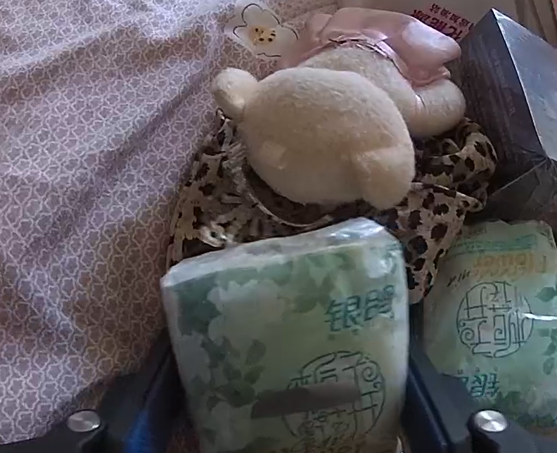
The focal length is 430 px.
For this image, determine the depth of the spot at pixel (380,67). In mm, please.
It's roughly 123 mm from the lens.
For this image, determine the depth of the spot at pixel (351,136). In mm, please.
It's roughly 101 mm from the lens.
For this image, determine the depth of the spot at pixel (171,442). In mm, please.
It's roughly 99 mm from the lens.
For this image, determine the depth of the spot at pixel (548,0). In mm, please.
It's roughly 167 mm from the lens.
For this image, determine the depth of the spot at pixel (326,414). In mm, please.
It's roughly 88 mm from the lens.
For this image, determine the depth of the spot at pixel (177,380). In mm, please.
It's roughly 98 mm from the lens.
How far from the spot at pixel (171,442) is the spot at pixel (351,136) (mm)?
roughly 89 mm
